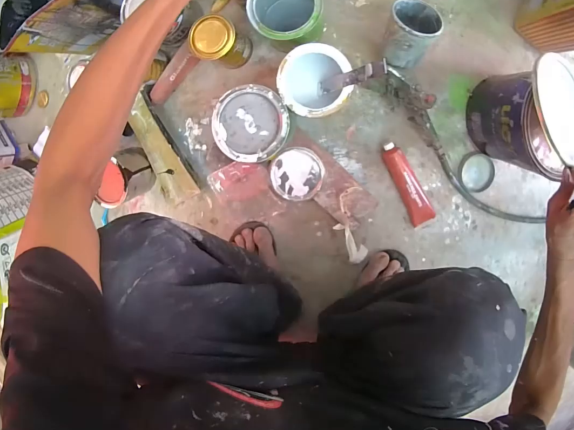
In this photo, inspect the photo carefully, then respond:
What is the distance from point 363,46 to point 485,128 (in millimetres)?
255

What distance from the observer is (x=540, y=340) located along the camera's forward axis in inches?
13.60

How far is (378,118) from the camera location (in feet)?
1.83

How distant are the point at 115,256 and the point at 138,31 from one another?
8.44 inches

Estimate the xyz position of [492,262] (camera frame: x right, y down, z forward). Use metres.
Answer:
(0.443, 0.113, 0.619)

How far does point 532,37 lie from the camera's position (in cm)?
42.2

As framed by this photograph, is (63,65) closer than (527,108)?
No

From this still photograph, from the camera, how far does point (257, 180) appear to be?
0.61 meters

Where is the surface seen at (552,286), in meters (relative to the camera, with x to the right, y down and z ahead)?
(0.360, 0.108, 0.341)

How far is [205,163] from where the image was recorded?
0.62 metres

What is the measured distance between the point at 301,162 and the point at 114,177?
0.34 m

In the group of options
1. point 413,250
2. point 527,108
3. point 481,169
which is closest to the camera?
point 527,108

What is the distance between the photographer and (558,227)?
1.013 feet

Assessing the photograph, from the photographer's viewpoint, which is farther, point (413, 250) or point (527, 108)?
point (413, 250)

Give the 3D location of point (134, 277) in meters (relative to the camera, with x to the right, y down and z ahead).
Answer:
(-0.106, 0.045, 0.212)

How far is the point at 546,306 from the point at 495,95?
0.33m

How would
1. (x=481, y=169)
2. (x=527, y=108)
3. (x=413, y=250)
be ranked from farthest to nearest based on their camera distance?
1. (x=413, y=250)
2. (x=481, y=169)
3. (x=527, y=108)

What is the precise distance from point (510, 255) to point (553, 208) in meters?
0.34

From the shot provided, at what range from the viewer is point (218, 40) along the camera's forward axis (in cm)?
42.6

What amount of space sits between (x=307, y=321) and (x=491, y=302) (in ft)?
1.79

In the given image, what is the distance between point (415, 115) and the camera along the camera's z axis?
0.49m

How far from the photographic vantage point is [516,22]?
44.7 cm
